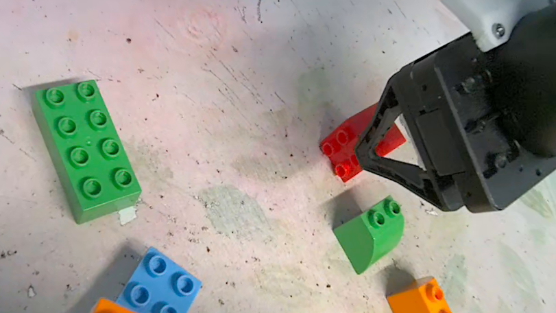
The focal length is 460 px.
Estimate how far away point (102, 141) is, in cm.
23.2
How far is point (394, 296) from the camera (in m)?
0.29
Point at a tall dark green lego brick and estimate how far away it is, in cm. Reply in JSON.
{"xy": [368, 235], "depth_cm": 27.6}
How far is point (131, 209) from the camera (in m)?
0.25
